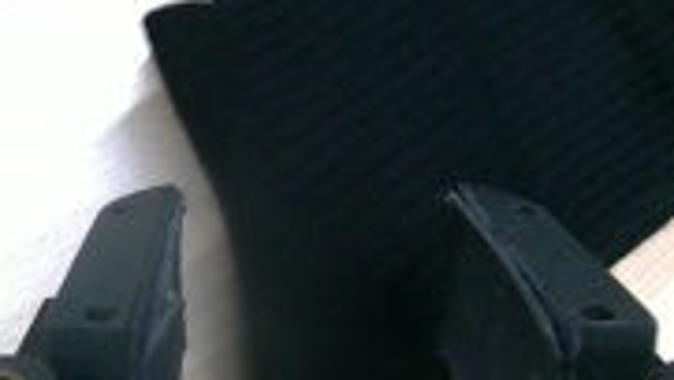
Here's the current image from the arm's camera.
Along the viewing direction, how far away is point column 549, row 50? 15.6 cm.
Along the viewing direction, how far away is point column 411, row 106? 14.5 cm.
Along the viewing direction, how far away is point column 158, row 9? 14.7 cm.
Along the viewing direction, how far away is point column 158, row 322? 7.8 cm.
